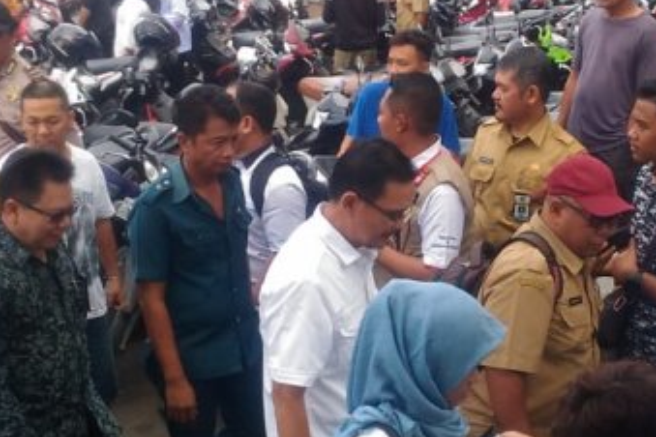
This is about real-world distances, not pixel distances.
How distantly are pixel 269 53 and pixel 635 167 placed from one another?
6117 millimetres

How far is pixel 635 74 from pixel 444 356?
3.57 m

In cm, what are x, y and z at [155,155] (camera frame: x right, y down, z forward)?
(-97, -35, 708)

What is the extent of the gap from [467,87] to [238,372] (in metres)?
5.74

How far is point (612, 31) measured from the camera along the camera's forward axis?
576 cm

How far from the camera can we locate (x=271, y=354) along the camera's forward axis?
10.5ft

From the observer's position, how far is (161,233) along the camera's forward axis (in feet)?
13.2

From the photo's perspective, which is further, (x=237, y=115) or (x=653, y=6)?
(x=653, y=6)

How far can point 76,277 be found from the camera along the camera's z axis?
3.78 metres

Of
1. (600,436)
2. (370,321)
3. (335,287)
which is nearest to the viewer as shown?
(600,436)

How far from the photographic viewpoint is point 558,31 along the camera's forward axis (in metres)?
12.1

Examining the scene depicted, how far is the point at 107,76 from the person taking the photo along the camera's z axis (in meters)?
9.12

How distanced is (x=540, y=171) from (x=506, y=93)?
0.33 metres

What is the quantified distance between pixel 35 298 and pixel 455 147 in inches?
87.5

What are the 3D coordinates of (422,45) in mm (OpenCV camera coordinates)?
(458, -831, 5856)

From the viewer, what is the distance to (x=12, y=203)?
3.49 meters

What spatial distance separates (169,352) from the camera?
4010 millimetres

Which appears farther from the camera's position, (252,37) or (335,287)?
(252,37)

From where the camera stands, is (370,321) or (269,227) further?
(269,227)

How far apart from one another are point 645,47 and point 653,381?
12.4ft

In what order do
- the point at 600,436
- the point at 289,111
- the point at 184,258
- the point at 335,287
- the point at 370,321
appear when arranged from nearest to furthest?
the point at 600,436 < the point at 370,321 < the point at 335,287 < the point at 184,258 < the point at 289,111

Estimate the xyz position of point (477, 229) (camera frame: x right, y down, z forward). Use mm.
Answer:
(590, 41, 4768)

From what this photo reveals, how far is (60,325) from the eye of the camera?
142 inches
